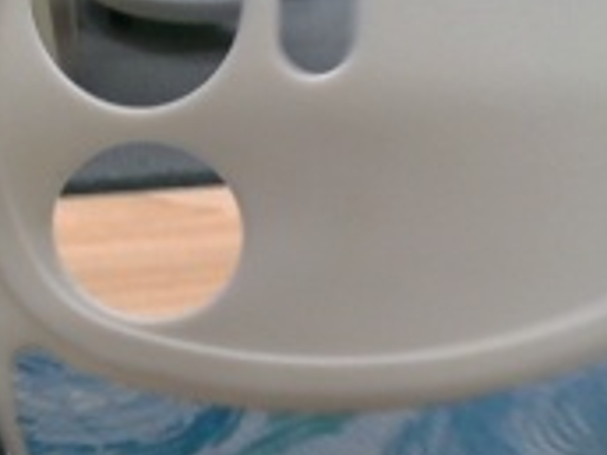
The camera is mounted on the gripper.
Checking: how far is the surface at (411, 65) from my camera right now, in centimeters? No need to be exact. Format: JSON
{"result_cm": 6}
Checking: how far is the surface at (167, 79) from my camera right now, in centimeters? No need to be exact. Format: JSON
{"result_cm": 161}
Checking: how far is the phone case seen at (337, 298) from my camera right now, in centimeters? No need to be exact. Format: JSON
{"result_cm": 7}
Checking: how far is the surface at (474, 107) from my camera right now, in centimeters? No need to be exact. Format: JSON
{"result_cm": 7}
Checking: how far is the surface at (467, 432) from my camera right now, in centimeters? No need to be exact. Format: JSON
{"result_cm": 8}
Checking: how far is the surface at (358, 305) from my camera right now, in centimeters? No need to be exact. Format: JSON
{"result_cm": 7}
